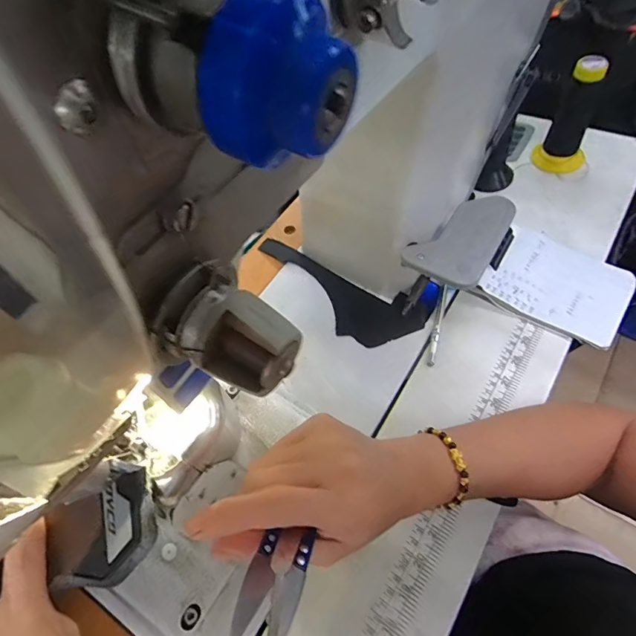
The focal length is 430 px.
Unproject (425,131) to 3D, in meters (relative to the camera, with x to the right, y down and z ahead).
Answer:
(0.072, -0.125, 0.287)

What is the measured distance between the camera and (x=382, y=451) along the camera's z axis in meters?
0.254

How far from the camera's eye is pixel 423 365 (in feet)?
1.437

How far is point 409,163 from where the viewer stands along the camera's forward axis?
0.313m

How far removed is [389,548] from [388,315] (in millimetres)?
228

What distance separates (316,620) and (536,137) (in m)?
0.659

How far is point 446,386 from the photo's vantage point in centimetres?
42.0

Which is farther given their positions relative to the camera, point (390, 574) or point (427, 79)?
point (390, 574)

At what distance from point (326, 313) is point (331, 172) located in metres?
0.165

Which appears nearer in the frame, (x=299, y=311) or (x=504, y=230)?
(x=504, y=230)

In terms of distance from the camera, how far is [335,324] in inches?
18.11

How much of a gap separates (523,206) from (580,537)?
0.422 metres

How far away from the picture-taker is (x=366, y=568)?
0.346m

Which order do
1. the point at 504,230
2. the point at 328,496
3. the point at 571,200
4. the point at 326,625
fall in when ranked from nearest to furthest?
the point at 328,496 → the point at 326,625 → the point at 504,230 → the point at 571,200

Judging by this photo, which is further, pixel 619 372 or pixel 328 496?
pixel 619 372

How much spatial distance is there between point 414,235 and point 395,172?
8.4cm

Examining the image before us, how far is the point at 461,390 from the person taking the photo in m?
0.417

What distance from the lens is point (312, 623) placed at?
1.087 feet

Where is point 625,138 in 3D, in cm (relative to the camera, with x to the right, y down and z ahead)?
(46.8, -27.3, 65.2)

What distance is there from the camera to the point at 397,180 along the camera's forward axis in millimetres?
332

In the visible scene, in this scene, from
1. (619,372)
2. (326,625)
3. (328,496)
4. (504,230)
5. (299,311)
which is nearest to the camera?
(328,496)

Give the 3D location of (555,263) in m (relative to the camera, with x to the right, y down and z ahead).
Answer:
(0.261, -0.060, 0.471)

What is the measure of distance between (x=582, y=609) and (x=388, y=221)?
442mm
